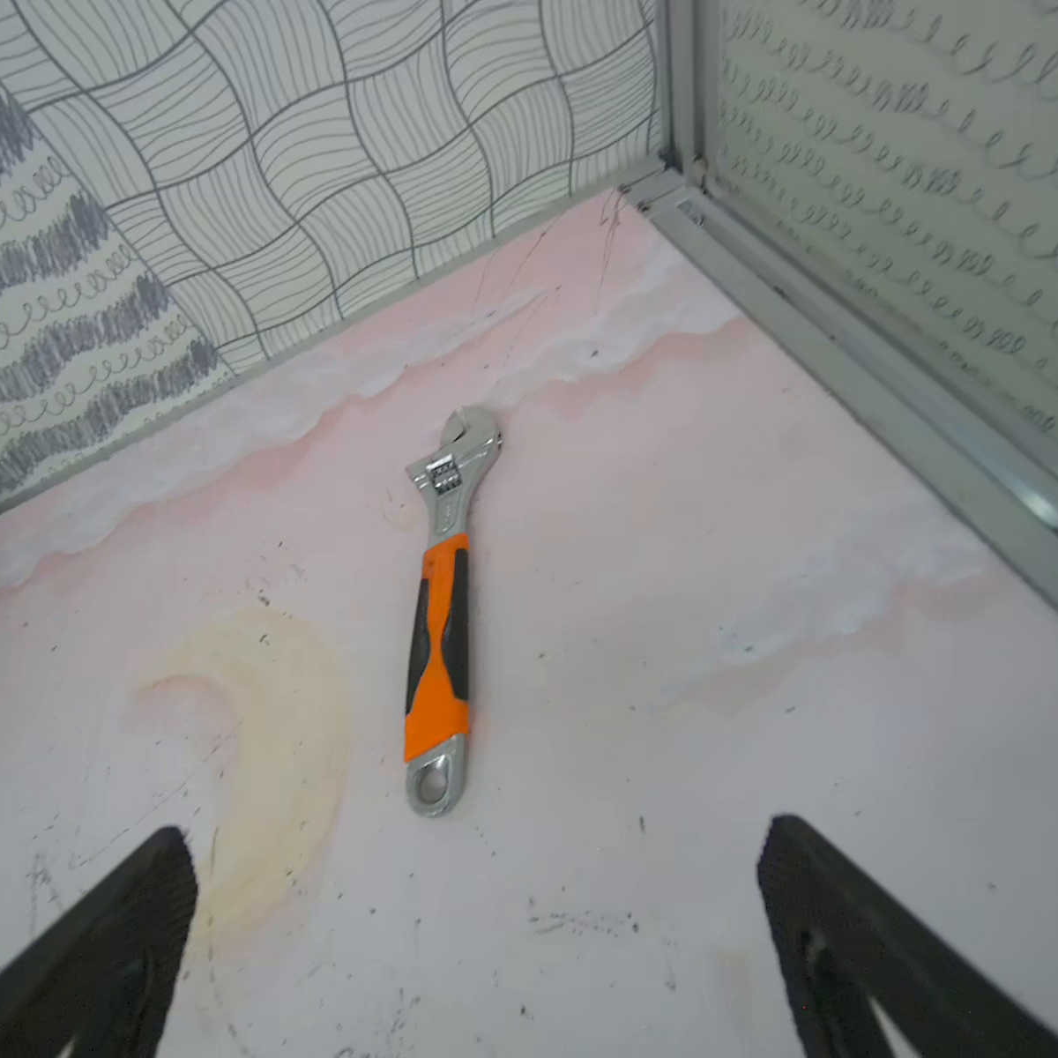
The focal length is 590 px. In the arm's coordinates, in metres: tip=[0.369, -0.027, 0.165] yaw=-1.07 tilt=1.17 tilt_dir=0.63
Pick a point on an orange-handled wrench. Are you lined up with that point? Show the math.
Orange-handled wrench: pixel (444, 475)
Spot straight below the gripper: (596, 953)
Gap right in the image ~ -0.053 m
Gap up in the image ~ 0.201 m
Image right, in the arm's axes = (cos(yaw), sin(yaw)) = (cos(-1.07), sin(-1.07)) = (0.480, -0.877)
Image up, in the arm's axes = (-sin(yaw), cos(yaw)) = (0.877, 0.480)
Move = gap right * image right + gap up * image up = -0.053 * (0.480, -0.877) + 0.201 * (0.877, 0.480) = (0.151, 0.143) m
Goal = tip + move = (0.369, -0.027) + (0.151, 0.143) = (0.520, 0.116) m
Distance to move = sqrt(0.151**2 + 0.143**2) = 0.208 m
Lined up (within 0.02 m)? 0.208 >= 0.02, so no
